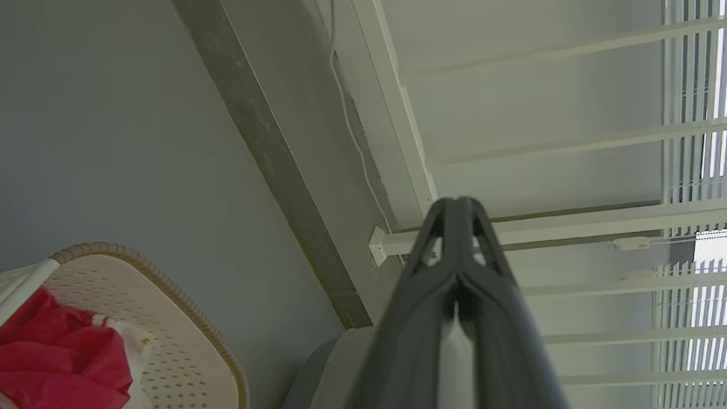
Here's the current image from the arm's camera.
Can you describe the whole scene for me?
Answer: The view is tilted, showing a plain grey floor with a pale, perforated basket holding red and white fabric at the lower left. A dark gripper points in from the bottom edge. On the right are a light-coloured wall or panel with pale bars, a white cable running nearby, and bright slatted blinds at the far edge.
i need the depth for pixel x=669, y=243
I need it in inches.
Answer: 35.3 in.
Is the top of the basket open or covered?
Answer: Open at the top
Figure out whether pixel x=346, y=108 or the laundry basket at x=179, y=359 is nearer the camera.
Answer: The laundry basket at x=179, y=359.
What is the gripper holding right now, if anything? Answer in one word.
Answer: Nothing
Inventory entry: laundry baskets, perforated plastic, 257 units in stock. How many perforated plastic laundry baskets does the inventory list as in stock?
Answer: The inventory lists 257 units in stock.
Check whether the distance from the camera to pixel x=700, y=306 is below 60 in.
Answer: Yes.
